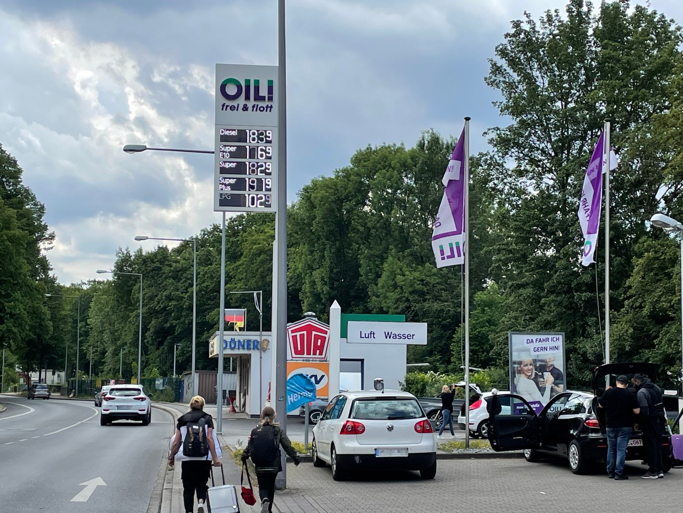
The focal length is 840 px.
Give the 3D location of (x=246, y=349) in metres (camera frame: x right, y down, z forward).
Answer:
(-4.72, 4.64, 41.94)

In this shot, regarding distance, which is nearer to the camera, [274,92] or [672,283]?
[274,92]

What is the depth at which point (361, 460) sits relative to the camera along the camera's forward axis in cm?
1396

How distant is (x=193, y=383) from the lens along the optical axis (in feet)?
132

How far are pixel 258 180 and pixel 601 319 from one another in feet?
87.0

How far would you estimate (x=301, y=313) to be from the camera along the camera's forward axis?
70.6 metres

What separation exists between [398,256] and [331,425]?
145ft

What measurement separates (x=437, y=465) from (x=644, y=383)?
4.65 m

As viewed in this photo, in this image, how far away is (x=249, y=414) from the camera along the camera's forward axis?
4266 centimetres

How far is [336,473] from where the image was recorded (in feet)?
46.7

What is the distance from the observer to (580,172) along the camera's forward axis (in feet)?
122

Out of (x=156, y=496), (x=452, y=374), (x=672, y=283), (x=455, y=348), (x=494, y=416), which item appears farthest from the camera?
(x=455, y=348)

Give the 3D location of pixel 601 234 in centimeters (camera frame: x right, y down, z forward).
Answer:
(1132, -94, 3666)

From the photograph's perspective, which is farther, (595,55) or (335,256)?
(335,256)

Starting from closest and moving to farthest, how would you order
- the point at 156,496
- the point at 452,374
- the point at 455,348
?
1. the point at 156,496
2. the point at 452,374
3. the point at 455,348

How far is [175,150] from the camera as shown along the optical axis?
23.5 m

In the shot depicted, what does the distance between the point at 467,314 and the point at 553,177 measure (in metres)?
22.5

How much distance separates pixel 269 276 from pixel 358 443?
5650cm

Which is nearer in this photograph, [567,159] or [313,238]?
[567,159]

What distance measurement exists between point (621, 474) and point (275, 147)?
8307 mm

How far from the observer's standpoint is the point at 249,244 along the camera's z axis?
72.5m

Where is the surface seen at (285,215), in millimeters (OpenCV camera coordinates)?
(-954, -692, 14273)

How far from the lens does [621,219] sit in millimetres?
36781
